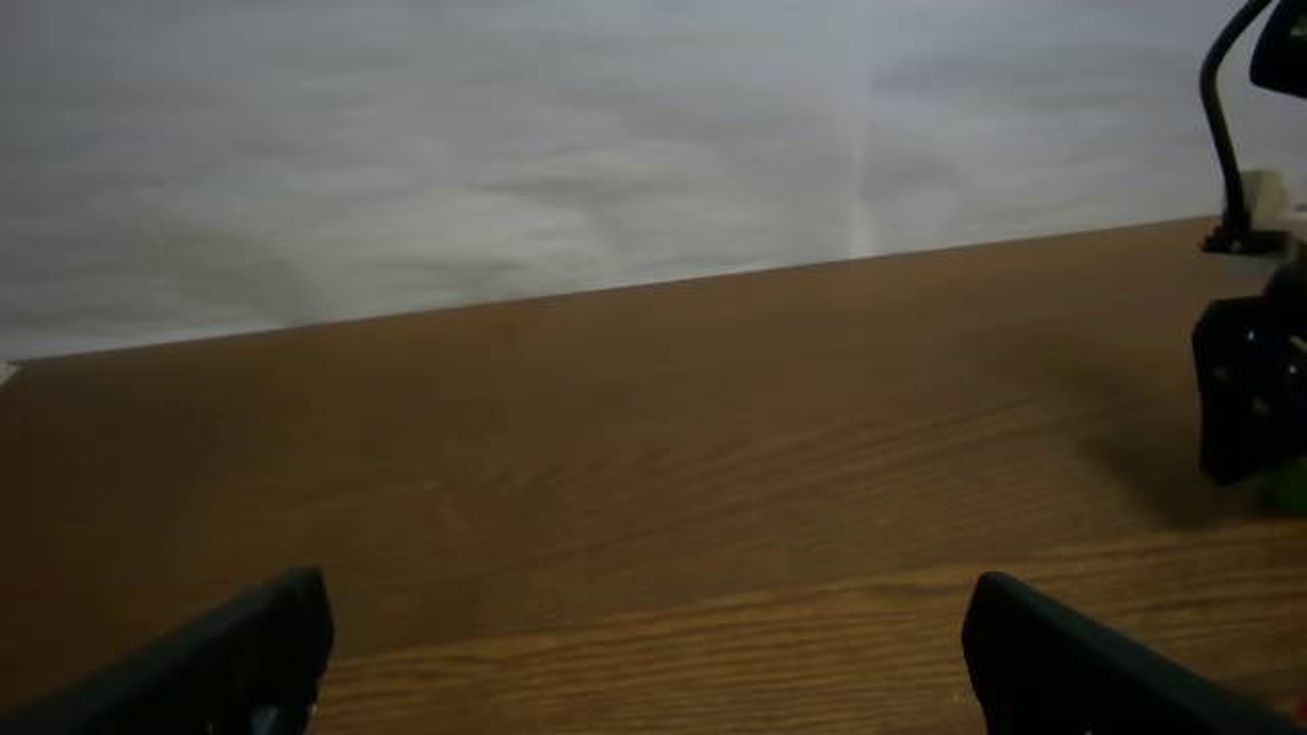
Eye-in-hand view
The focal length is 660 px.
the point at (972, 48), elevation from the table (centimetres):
17.9
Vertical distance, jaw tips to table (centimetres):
17.4
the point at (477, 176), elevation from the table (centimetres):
11.7
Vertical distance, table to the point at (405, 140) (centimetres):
15.3
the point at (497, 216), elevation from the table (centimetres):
7.9
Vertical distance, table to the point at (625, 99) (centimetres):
16.6
